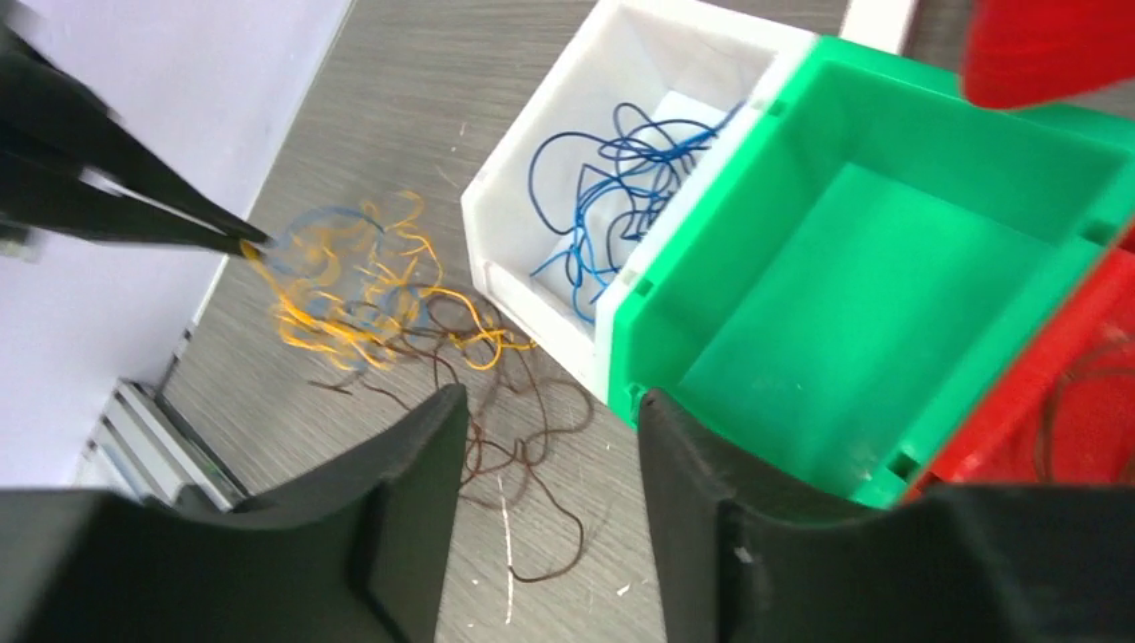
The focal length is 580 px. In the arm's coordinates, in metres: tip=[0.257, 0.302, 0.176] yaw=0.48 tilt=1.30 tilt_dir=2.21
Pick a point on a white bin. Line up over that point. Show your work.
White bin: pixel (534, 215)
Where the gripper would land: (722, 473)
Offset right in the image: about -0.082 m
Offset up in the image: about 0.148 m
Image right, in the arm's axes = (cos(yaw), sin(yaw)) = (cos(0.48), sin(0.48)) = (0.887, 0.462)
Image up, in the arm's axes = (-sin(yaw), cos(yaw)) = (-0.462, 0.887)
Move = offset right * image right + offset up * image up = -0.082 * (0.887, 0.462) + 0.148 * (-0.462, 0.887) = (-0.141, 0.093) m
New position = tip + move = (0.257, 0.302) + (-0.141, 0.093) = (0.116, 0.395) m
Distance to move = sqrt((-0.141)^2 + 0.093^2) = 0.169 m
Lined up already (within 0.02 m)? 0.169 >= 0.02, so no
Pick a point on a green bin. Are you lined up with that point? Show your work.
Green bin: pixel (831, 322)
Where the gripper would land: (722, 473)
Offset right in the image: about 0.060 m
Offset up in the image: about 0.063 m
Image right, in the arm's axes = (cos(yaw), sin(yaw)) = (cos(0.48), sin(0.48)) = (0.887, 0.462)
Image up, in the arm's axes = (-sin(yaw), cos(yaw)) = (-0.462, 0.887)
Move = offset right * image right + offset up * image up = 0.060 * (0.887, 0.462) + 0.063 * (-0.462, 0.887) = (0.024, 0.084) m
New position = tip + move = (0.257, 0.302) + (0.024, 0.084) = (0.281, 0.386) m
Distance to move = sqrt(0.024^2 + 0.084^2) = 0.087 m
Lined up (within 0.02 m)? 0.087 >= 0.02, so no
